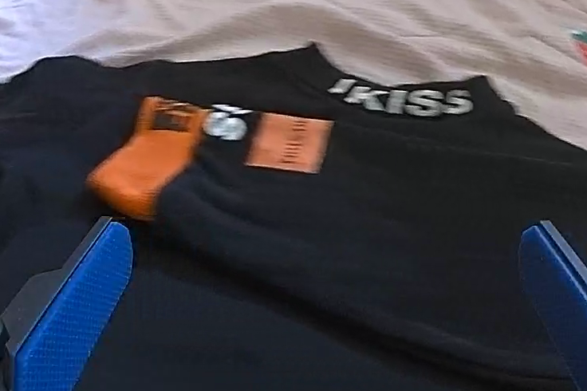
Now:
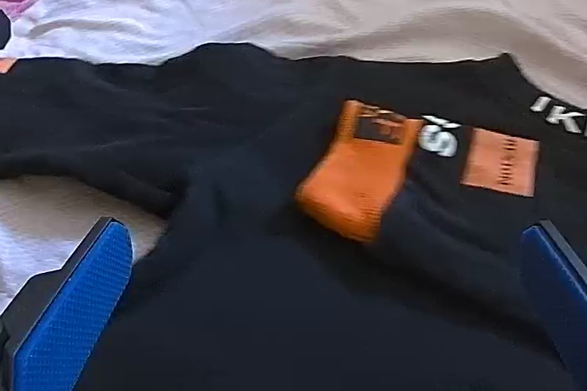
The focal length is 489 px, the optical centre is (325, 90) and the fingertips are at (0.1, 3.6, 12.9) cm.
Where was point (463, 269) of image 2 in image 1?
[231, 242]
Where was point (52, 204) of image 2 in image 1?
out of view
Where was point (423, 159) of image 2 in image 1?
[207, 144]
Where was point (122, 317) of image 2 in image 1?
out of view
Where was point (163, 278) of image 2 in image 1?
out of view
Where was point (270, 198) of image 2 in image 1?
[73, 186]
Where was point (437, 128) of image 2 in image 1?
[225, 114]
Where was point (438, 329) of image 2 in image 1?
[205, 299]
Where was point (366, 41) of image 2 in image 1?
[185, 44]
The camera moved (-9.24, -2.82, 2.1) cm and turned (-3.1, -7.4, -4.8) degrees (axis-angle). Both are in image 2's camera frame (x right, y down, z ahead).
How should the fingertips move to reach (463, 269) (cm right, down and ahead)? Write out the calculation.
Same point in image 1: (231, 242)
Lens distortion: too large to triangulate
Depth by eye ≈ 22.7 cm
Right of the camera ≈ 7.0 cm
Down from the camera ≈ 9.0 cm
Offset = (right, down, depth) − fingertips = (7.0, 9.0, 22.7) − (0.1, 3.6, 12.9) = (6.9, 5.4, 9.8) cm
Would the fingertips close on that exact spot? no
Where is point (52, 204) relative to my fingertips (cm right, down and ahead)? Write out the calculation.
Same point in image 1: out of view, so can't triangulate
Depth by eye ≈ 26.6 cm
Right of the camera ≈ -17.1 cm
Down from the camera ≈ 7.2 cm
Offset = (right, down, depth) − fingertips = (-17.1, 7.2, 26.6) − (0.1, 3.6, 12.9) = (-17.2, 3.6, 13.7) cm
Would the fingertips close on that exact spot? no
